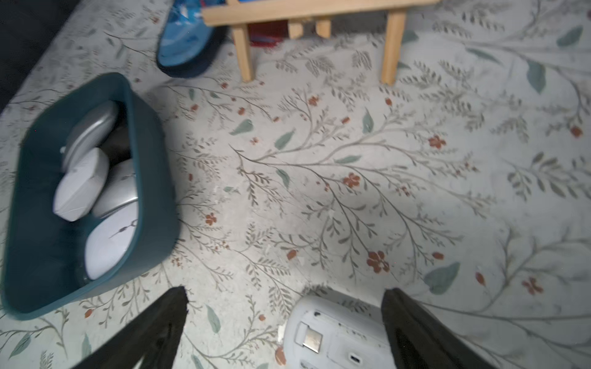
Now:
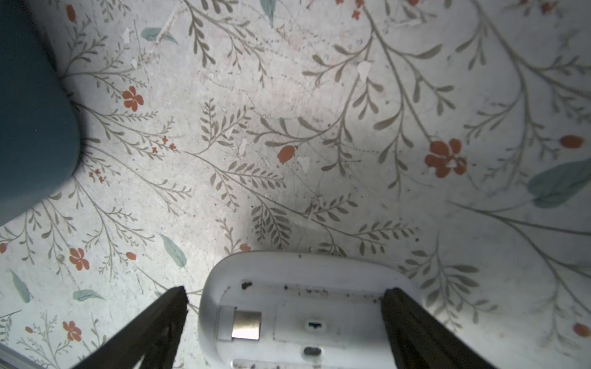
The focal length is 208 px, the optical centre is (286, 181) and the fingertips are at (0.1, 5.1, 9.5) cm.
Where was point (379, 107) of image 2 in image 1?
[340, 232]
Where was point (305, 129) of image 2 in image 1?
[302, 241]
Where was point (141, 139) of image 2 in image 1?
[210, 241]
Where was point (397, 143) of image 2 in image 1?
[351, 251]
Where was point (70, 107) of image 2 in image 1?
[177, 221]
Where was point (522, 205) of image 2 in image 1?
[424, 292]
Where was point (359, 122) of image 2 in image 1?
[330, 239]
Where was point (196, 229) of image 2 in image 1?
[231, 302]
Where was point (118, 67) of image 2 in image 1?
[207, 203]
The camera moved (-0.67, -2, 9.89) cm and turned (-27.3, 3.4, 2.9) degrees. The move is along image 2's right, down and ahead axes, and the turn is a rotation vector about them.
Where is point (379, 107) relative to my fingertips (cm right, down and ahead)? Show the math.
Match in image 1: (340, 232)
Lens distortion: small
Without the rotation = (340, 232) rotated by (27.3, -3.4, -2.9) degrees = (327, 128)
Parallax in x = 327 - 379 = -52 px
Pixels from centre = 327 - 286 = 41 px
Depth = (focal length * move right - pixels from centre * move ahead) / parallax = (208 * (-0.67) - 41 * 9.89) / (-52) = (-139.36 - 405.49) / (-52) = -544.85 / (-52) = 10.5 cm
Right of the camera: about 4.7 cm
Down from the camera: about -3.5 cm
From the fingertips = (right, down, depth) - fingertips = (4.7, -3.5, 10.5) - (0.1, 5.1, 9.5) = (4.6, -8.6, 1.0) cm
Would closing now pinch that exact spot? no
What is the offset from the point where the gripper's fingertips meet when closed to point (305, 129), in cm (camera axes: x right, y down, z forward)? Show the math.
Match in image 1: (302, 241)
Lens distortion: small
Without the rotation = (302, 241) rotated by (27.3, -3.4, -2.9) degrees = (290, 139)
Parallax in x = 290 - 305 = -15 px
Pixels from centre = 290 - 286 = 4 px
Depth = (focal length * move right - pixels from centre * move ahead) / parallax = (208 * (-0.67) - 4 * 9.89) / (-15) = (-139.36 - 39.56) / (-15) = -178.92 / (-15) = 11.9 cm
Right of the camera: about 1.1 cm
Down from the camera: about -2.7 cm
From the fingertips = (right, down, depth) - fingertips = (1.1, -2.7, 11.9) - (0.1, 5.1, 9.5) = (1.0, -7.8, 2.4) cm
Would closing now pinch that exact spot? no
